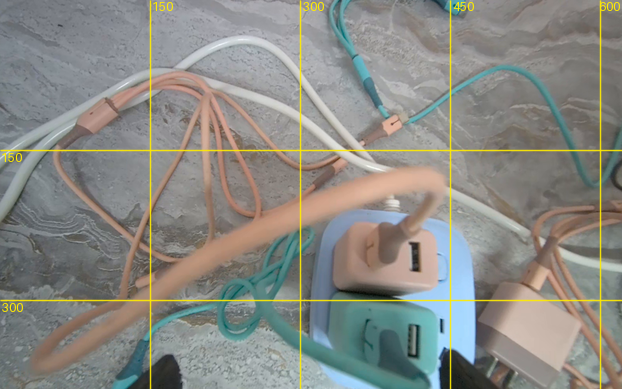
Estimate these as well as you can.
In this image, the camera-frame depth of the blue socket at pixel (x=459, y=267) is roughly 16 cm.
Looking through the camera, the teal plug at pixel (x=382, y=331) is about 10 cm away.
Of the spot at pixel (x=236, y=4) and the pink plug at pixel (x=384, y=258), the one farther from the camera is the spot at pixel (x=236, y=4).
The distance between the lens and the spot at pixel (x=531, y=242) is 20 cm.
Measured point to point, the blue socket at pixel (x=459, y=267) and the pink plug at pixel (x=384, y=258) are 9 cm apart.
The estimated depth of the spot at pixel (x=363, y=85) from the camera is 23 cm.
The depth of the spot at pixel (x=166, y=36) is 22 cm.
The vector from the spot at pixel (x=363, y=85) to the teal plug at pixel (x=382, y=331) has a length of 18 cm.
